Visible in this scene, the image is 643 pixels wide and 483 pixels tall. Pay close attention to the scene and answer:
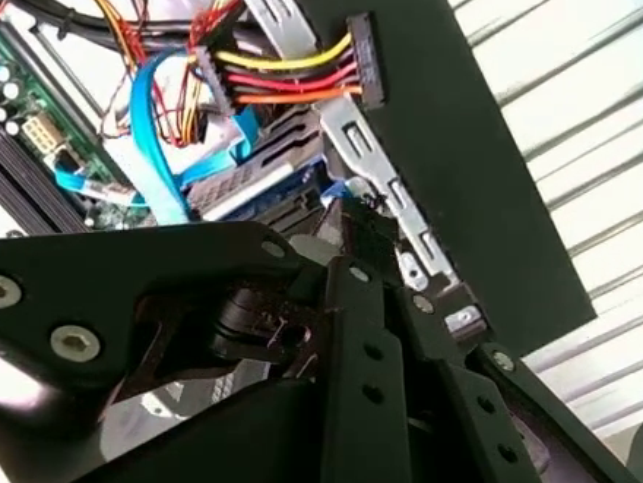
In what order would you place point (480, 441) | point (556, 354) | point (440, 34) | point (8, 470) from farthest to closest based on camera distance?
point (556, 354)
point (440, 34)
point (480, 441)
point (8, 470)

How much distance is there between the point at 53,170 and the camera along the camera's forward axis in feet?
1.103

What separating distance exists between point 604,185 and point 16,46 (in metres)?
0.359

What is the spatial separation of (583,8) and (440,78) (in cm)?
20.6

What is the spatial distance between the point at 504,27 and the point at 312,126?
150 mm

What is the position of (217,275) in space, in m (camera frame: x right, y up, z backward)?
(-0.018, -0.006, -0.100)

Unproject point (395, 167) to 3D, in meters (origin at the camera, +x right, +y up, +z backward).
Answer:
(0.024, 0.024, -0.189)

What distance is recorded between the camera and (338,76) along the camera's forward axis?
0.542 feet

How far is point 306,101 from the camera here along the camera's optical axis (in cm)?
16.9

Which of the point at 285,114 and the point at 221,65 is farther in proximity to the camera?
the point at 285,114

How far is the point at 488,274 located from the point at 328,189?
63 millimetres

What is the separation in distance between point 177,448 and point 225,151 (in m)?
0.213

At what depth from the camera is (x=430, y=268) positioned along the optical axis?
0.671 feet

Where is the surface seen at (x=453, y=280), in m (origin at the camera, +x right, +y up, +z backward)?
(0.048, -0.014, -0.209)

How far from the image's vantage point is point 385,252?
0.148 metres

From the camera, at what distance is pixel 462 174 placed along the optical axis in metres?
0.186

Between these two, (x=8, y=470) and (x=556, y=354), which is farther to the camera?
(x=556, y=354)

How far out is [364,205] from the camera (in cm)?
16.5

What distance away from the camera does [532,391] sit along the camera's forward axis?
0.114m

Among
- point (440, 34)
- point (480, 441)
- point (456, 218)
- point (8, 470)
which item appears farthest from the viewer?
point (456, 218)

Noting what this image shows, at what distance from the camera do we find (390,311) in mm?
125

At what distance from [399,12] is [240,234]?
0.296 ft

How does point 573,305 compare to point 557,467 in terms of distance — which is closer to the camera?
point 557,467
